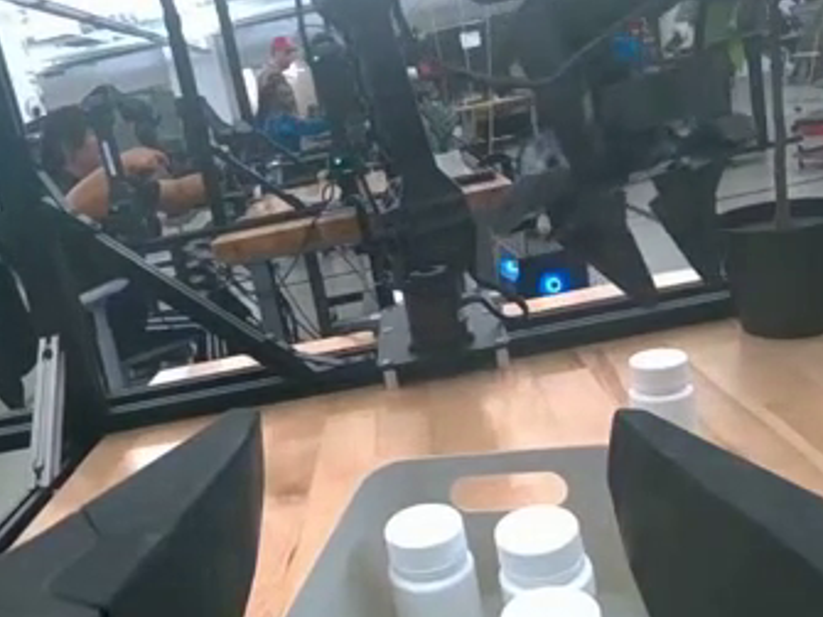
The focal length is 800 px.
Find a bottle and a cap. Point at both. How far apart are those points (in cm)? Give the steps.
Bottle: pixel (436, 591), depth ≈ 35.8 cm
Cap: pixel (426, 529), depth ≈ 36.6 cm
Gap in the image plane ≈ 2.6 cm
Depth gap = 36.6 - 35.8 = 0.8 cm
Distance = √(gap in the image plane² + depth gap²) = √(2.6² + 0.8²) = 2.7 cm
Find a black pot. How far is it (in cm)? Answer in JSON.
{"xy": [784, 264], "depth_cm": 65.0}
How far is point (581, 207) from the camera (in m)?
0.483
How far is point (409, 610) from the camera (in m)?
0.365
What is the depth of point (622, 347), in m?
0.741
